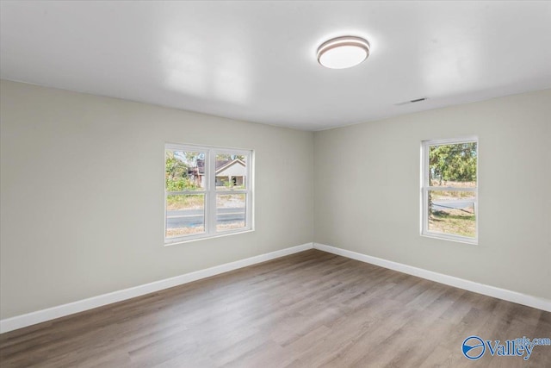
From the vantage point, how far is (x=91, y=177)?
3102 millimetres

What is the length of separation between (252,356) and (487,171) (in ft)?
11.7

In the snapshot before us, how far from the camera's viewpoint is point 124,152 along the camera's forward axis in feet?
10.9

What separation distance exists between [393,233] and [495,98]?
2309 mm

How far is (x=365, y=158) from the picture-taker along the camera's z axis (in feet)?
15.6

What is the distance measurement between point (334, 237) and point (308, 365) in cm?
330

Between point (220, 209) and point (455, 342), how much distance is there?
3383mm

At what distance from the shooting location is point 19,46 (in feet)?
6.65

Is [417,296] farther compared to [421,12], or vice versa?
[417,296]

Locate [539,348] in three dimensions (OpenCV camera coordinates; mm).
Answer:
(2361, 1471, 2344)

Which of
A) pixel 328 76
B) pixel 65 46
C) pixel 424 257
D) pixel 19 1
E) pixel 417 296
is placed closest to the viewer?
pixel 19 1

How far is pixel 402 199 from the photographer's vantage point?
425 cm

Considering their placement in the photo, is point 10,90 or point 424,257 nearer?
point 10,90

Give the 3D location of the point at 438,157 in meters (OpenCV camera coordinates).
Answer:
(2.48, -0.41, 3.98)

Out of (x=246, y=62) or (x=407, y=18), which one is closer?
(x=407, y=18)

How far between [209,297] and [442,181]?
3704 millimetres

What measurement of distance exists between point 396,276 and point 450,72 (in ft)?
9.59

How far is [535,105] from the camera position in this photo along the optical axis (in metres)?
3.05

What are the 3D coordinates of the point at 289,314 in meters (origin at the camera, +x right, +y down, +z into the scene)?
(0.16, 1.46, 2.93)

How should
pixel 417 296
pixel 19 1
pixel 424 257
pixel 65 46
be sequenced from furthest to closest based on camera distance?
pixel 424 257 → pixel 417 296 → pixel 65 46 → pixel 19 1

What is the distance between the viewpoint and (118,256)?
10.8 feet

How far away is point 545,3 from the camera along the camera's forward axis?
1.52 metres

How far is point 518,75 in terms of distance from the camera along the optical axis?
2.60 m
